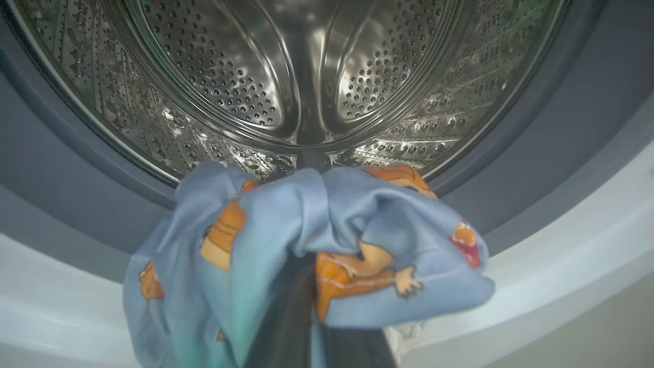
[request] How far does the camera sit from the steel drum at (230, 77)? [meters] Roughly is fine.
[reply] About 0.40m
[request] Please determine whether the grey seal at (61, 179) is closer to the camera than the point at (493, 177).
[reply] Yes
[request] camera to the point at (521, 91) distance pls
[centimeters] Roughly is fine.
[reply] About 17cm
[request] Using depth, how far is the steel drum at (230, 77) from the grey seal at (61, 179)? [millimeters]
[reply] About 329mm
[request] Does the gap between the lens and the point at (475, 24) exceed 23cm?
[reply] Yes
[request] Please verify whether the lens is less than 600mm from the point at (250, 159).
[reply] Yes
